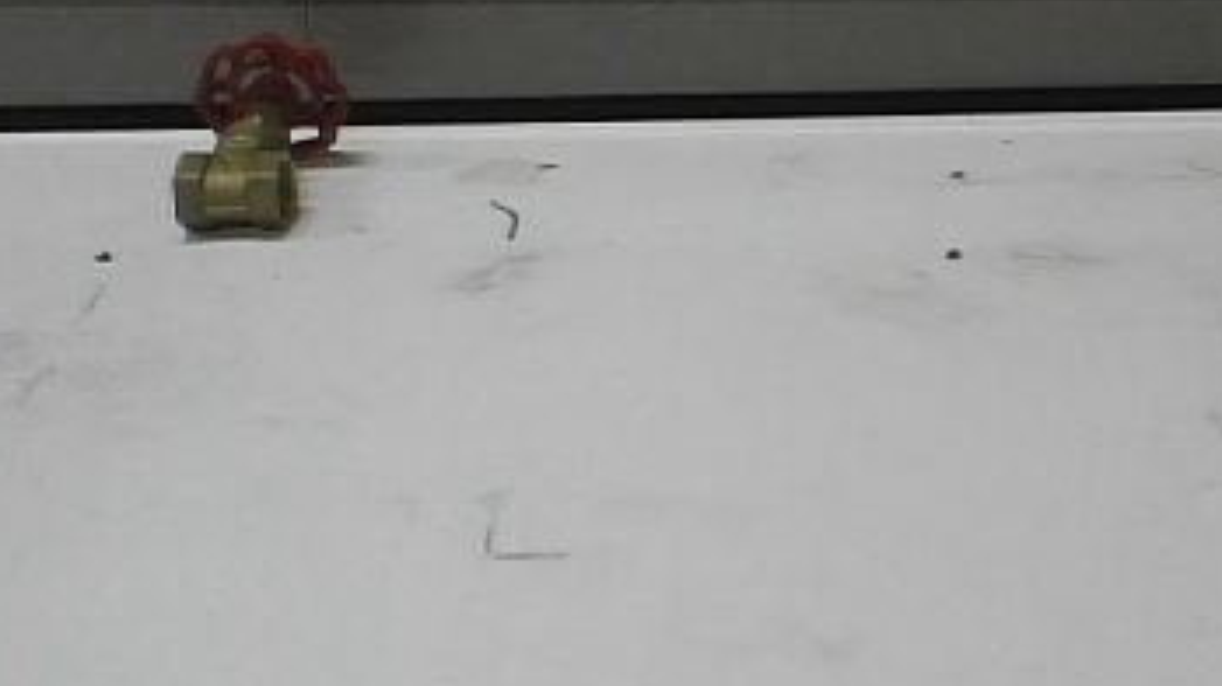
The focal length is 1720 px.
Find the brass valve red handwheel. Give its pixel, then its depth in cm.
(274, 106), 60.3 cm
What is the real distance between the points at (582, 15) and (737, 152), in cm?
8.1
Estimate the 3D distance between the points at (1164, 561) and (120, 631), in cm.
23.4
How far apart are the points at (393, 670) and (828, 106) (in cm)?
34.7
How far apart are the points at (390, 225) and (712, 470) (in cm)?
19.4
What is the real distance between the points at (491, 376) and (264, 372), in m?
0.07
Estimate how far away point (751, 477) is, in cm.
43.4
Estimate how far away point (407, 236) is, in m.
0.57
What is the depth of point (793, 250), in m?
0.56
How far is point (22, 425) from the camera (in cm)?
46.3
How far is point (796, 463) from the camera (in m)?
0.44
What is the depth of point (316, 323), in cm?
51.1
